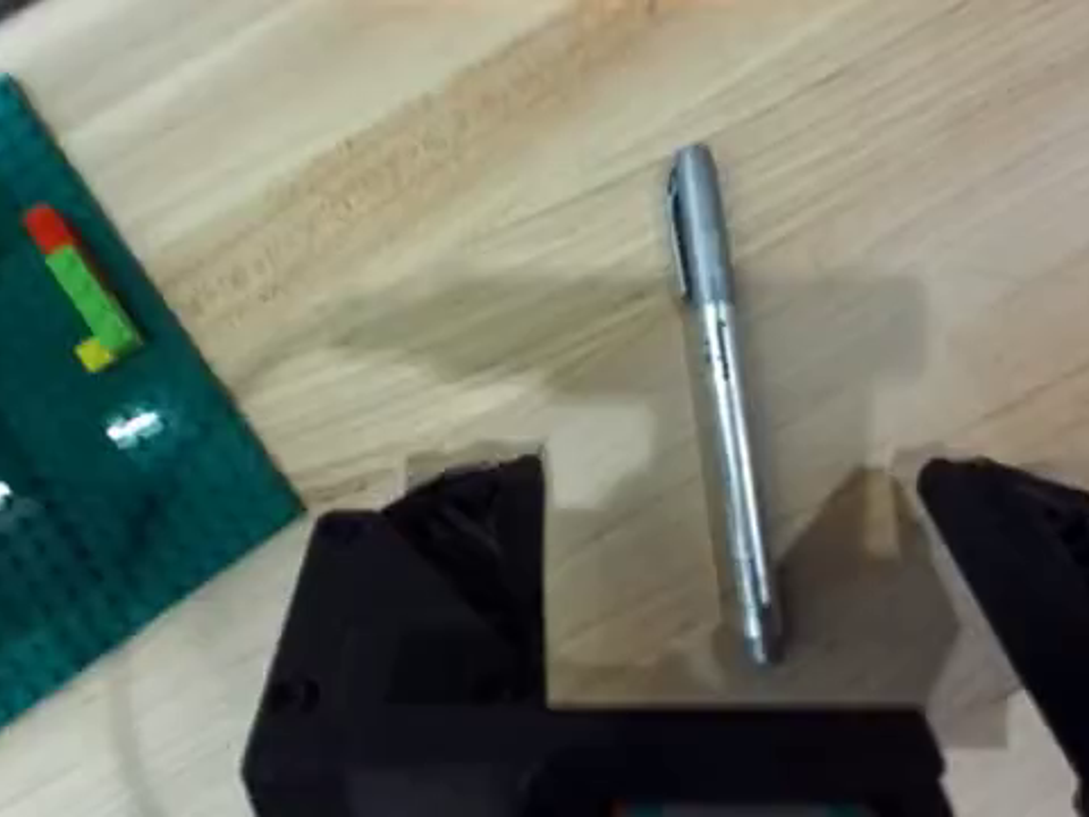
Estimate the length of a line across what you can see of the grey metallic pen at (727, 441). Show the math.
Actual size ≈ 14.0 cm
Edges: (686, 149), (759, 663)
Apparent size = √((759 - 686)² + (663 - 149)²) = 519 px
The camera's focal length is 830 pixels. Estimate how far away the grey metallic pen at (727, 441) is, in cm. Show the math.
Depth = focal length · actual size / apparent size = 830 · 14.0 / 519 = 22.4 cm
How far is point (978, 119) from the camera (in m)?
0.234
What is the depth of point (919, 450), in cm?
22.8
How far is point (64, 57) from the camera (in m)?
0.248
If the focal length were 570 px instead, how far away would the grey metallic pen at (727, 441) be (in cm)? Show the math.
Depth = focal length · actual size / apparent size = 570 · 14.0 / 519 = 15.4 cm
